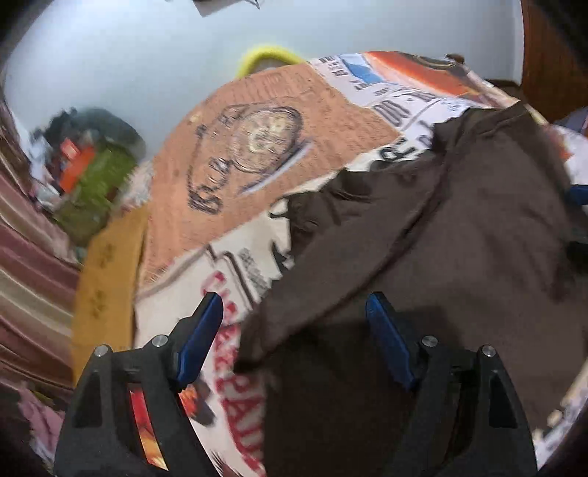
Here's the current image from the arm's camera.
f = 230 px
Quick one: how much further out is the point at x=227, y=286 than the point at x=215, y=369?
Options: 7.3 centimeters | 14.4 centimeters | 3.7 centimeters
7.3 centimeters
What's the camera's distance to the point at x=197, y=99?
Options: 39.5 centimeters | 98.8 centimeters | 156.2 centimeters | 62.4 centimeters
98.8 centimeters
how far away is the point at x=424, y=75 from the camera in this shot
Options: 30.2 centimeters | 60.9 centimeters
30.2 centimeters
